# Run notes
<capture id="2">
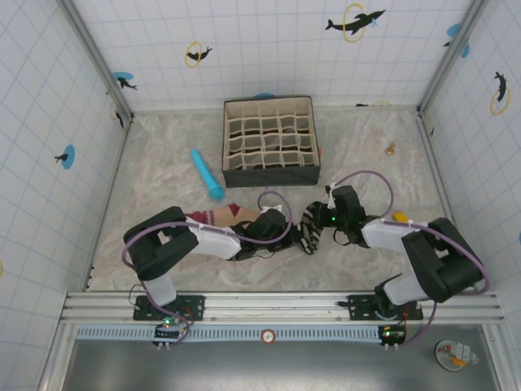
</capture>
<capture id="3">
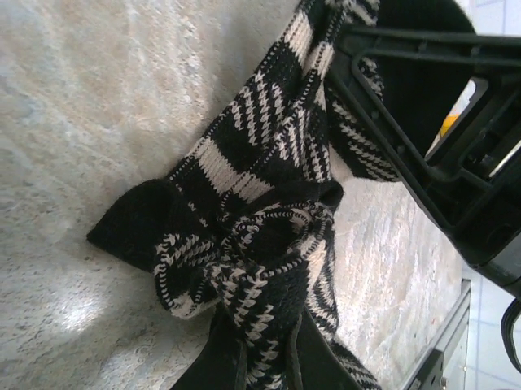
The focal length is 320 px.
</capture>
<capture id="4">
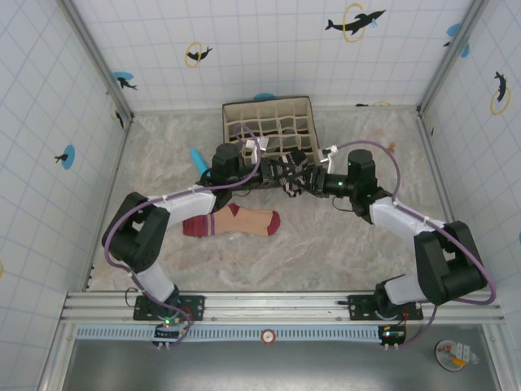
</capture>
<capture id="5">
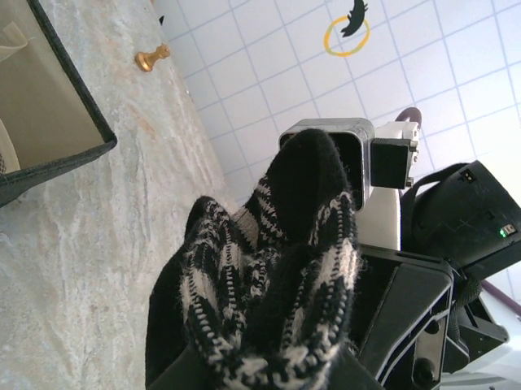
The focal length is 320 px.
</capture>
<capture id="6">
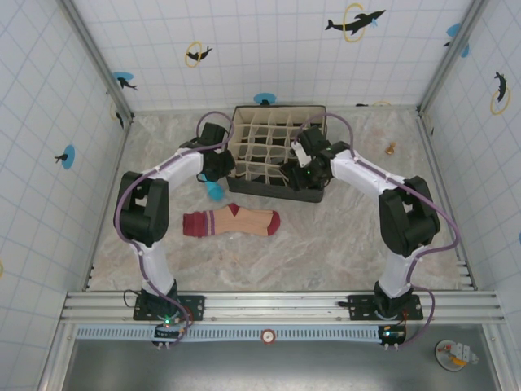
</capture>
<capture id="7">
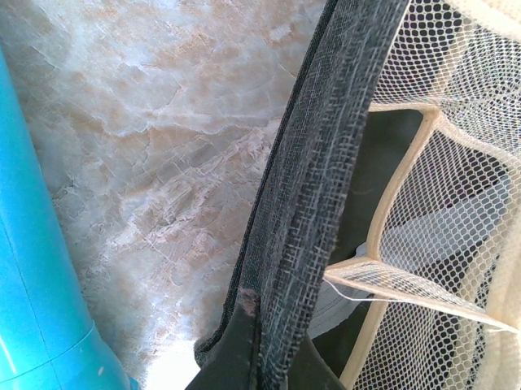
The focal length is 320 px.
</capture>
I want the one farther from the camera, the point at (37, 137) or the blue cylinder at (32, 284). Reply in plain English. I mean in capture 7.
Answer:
Looks like the point at (37, 137).
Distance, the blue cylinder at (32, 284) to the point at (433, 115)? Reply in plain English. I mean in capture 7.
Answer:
The distance is about 177 millimetres.
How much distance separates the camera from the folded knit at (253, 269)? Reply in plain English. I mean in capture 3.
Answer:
Looks like 66 millimetres.
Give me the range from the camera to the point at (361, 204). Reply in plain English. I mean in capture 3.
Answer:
198 millimetres.
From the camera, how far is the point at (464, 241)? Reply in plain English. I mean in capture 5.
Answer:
It's about 195 millimetres away.
